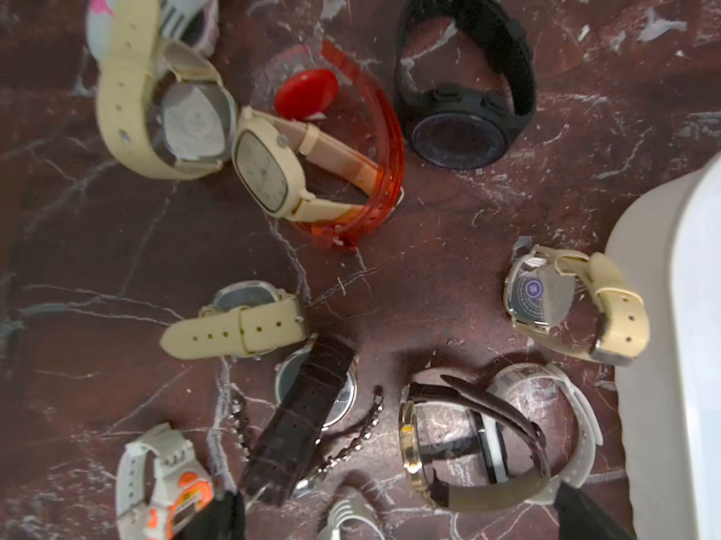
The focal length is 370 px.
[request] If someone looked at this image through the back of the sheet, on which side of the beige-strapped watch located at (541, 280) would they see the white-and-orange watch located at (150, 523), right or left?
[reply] right
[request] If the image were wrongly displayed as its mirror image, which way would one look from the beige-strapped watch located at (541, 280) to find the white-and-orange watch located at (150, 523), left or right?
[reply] right
